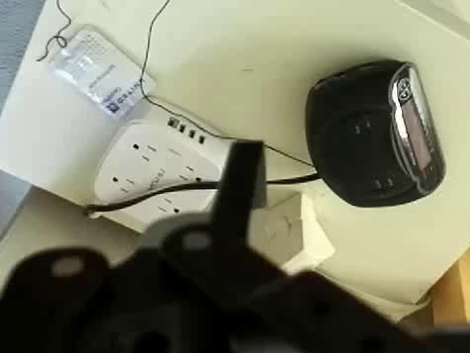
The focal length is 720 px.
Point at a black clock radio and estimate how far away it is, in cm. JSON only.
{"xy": [374, 146], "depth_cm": 60.5}
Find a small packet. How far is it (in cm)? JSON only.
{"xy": [93, 64], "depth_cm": 64.1}
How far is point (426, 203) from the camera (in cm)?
69.4
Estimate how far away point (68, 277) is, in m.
0.105
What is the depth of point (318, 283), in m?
0.097
